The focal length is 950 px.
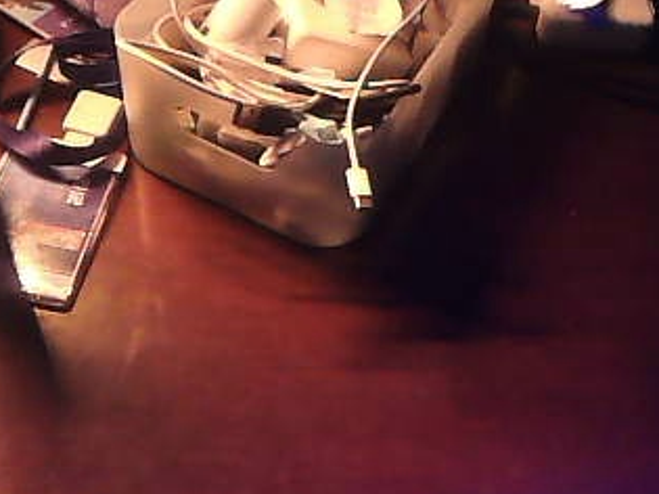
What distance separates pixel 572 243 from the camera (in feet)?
1.82

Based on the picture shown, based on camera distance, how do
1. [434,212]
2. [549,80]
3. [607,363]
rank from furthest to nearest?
[549,80] → [434,212] → [607,363]

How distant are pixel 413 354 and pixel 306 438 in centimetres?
7.5

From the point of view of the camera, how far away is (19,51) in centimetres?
60.4

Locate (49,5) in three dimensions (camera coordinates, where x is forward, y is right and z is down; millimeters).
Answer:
(620, -171, -148)

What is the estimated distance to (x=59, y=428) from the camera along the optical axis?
1.511 ft

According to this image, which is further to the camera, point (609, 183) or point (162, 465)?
point (609, 183)

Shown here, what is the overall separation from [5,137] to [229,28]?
5.45 inches

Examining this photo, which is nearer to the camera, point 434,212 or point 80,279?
point 80,279

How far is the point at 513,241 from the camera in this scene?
553mm

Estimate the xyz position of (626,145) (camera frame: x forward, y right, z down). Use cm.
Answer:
(61.0, 19.4, -6.7)

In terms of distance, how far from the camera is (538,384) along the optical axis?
495 mm

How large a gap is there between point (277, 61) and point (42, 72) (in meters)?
0.15

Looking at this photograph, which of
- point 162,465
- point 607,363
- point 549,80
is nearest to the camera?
point 162,465

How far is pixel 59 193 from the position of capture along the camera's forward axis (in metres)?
0.54

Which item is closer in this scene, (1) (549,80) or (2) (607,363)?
(2) (607,363)

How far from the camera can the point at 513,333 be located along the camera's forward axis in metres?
0.51

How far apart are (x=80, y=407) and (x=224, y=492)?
8.2cm

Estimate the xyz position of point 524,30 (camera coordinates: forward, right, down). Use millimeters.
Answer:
(656, 134, -150)

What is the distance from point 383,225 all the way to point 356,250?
0.083ft

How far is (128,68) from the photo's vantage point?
50.4 cm

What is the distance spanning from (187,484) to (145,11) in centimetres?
24.6

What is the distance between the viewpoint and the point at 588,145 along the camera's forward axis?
0.61m
